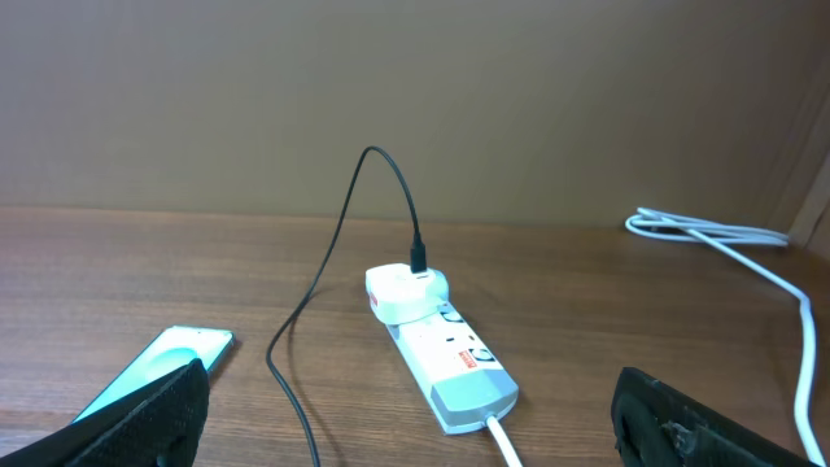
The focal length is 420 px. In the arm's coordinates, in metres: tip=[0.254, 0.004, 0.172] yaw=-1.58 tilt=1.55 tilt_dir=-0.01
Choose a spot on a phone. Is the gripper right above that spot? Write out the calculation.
Phone: at (183, 344)
Where the gripper would land: below the picture
Error right in the picture ≈ -0.196 m
Error up in the picture ≈ 0.216 m
Picture right, in the arm's axes = (cos(yaw), sin(yaw)) = (cos(-1.58), sin(-1.58)) = (-0.009, -1.000)
Picture up, in the arm's axes = (-sin(yaw), cos(yaw)) = (1.000, -0.009)
Move = error right × picture right + error up × picture up = -0.196 × (-0.009, -1.000) + 0.216 × (1.000, -0.009) = (0.218, 0.194) m
Goal = tip + move = (0.254, 0.004) + (0.218, 0.194) = (0.472, 0.198) m
Distance to move = √(0.218² + 0.194²) = 0.292 m
Lined up (within 0.02 m)? 0.292 ≥ 0.02, so no
